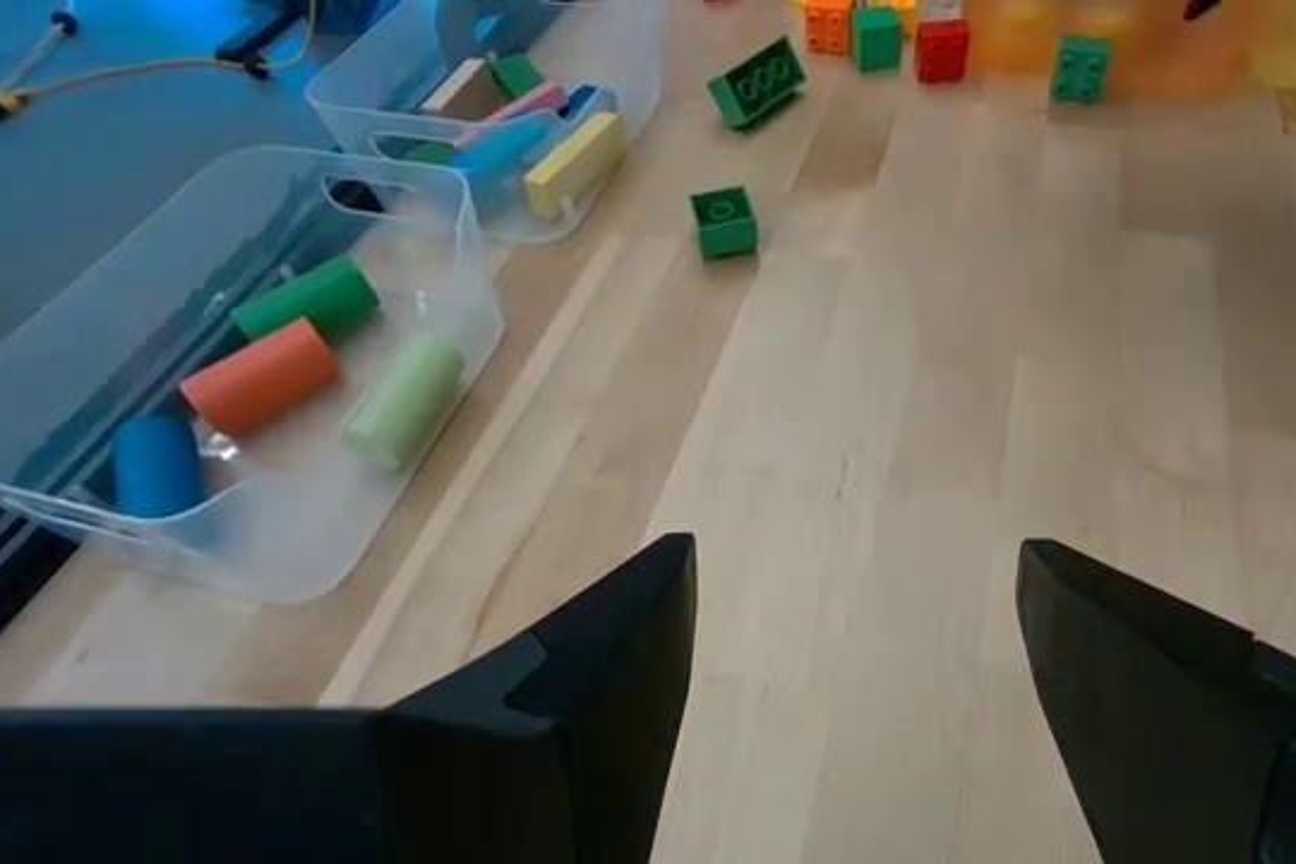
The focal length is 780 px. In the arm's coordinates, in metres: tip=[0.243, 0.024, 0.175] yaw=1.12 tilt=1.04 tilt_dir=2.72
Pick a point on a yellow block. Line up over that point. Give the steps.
Yellow block: at (582, 159)
Going straight down, the gripper lands at: (829, 859)
Gap right in the picture ≈ -0.128 m
Gap up in the picture ≈ 0.361 m
Picture right, in the arm's axes = (cos(yaw), sin(yaw)) = (cos(1.12), sin(1.12)) = (0.436, 0.900)
Picture up, in the arm's axes = (-sin(yaw), cos(yaw)) = (-0.900, 0.436)
Move = gap right · picture right + gap up · picture up = -0.128 · (0.436, 0.900) + 0.361 · (-0.900, 0.436) = (-0.381, 0.042) m
Goal = tip + move = (0.243, 0.024) + (-0.381, 0.042) = (-0.138, 0.066) m
Distance to move = √((-0.381)² + 0.042²) = 0.383 m
Lined up to begin with (within 0.02 m)? 0.383 ≥ 0.02, so no
